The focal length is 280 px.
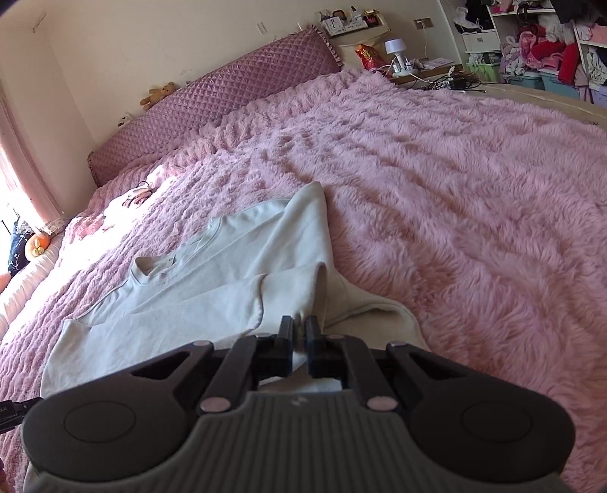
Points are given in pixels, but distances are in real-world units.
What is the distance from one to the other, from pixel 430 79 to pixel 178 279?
1268mm

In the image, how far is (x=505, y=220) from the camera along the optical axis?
0.609ft

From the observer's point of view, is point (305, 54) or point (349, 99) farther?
point (305, 54)

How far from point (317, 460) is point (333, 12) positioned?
223.7 centimetres

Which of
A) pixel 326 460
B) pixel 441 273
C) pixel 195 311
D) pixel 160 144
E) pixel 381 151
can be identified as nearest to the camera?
pixel 326 460

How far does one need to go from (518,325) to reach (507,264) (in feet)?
0.169

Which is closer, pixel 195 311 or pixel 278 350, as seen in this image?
pixel 278 350

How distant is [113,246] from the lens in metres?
0.765

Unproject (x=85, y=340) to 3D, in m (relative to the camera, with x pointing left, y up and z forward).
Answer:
(0.317, -0.129, 0.320)

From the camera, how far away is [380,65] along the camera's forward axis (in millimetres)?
1365

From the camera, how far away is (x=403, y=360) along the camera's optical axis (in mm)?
76

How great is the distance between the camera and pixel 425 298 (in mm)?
174

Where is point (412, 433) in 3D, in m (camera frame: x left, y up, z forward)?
(-0.022, -0.035, 0.045)

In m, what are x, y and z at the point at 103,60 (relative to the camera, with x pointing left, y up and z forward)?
(1.584, 1.568, 1.472)

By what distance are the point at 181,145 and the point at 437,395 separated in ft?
6.246

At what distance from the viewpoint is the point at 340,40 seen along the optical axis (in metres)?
1.471

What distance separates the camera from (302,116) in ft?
3.934

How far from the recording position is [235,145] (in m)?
1.335

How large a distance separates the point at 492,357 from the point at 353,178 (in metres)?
0.311

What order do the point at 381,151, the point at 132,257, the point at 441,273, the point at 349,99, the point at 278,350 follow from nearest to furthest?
the point at 278,350
the point at 441,273
the point at 381,151
the point at 132,257
the point at 349,99

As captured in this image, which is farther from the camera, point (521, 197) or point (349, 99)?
point (349, 99)

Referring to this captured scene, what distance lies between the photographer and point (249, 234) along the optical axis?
0.351 meters

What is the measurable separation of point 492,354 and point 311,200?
0.263 m
